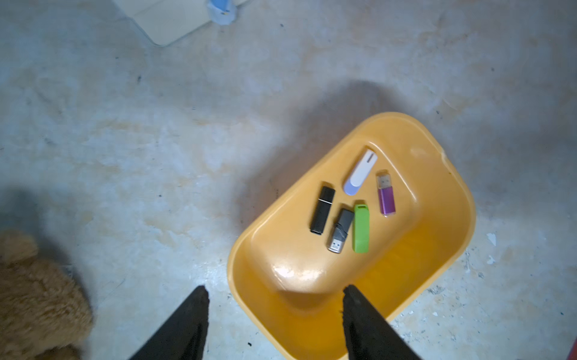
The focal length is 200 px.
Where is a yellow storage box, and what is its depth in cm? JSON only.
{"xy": [444, 237], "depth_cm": 21.5}
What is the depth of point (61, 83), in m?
0.238
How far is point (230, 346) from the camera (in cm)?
26.7
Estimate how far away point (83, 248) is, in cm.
25.0
